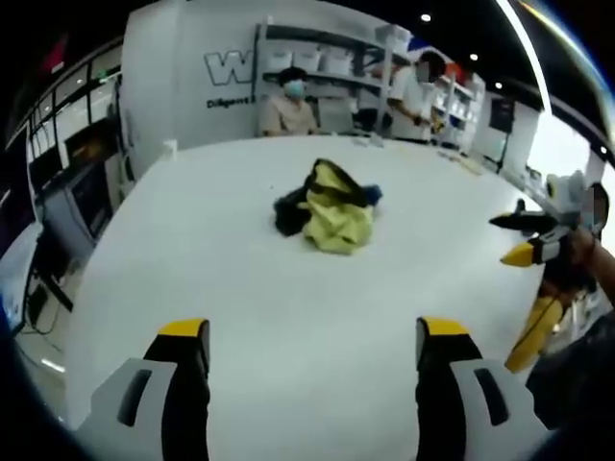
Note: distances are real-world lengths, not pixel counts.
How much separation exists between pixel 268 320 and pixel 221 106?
103.11 inches

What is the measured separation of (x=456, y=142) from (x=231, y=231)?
4502mm

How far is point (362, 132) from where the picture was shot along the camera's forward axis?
215.1 centimetres

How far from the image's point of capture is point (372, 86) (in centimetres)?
237.9

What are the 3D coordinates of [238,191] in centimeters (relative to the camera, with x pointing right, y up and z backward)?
(-18.6, 9.9, -49.2)

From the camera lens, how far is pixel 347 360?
20.2cm

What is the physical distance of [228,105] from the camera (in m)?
2.018

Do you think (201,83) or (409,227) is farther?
(201,83)

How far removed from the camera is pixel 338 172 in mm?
371

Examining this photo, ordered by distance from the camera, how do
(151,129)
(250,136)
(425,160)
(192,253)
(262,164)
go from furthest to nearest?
(250,136) > (151,129) > (425,160) > (262,164) > (192,253)

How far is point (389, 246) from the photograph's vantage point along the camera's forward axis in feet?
1.205

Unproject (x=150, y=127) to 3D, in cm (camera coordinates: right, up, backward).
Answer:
(-186.0, 119.0, -156.7)

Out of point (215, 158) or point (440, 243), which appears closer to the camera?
point (440, 243)

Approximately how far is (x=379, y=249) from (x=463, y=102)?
14.462 ft

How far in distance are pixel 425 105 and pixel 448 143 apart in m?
2.573

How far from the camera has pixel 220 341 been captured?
206 millimetres

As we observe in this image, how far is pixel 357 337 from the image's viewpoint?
0.746 feet

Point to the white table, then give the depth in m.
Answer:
[240,288], 0.274 m
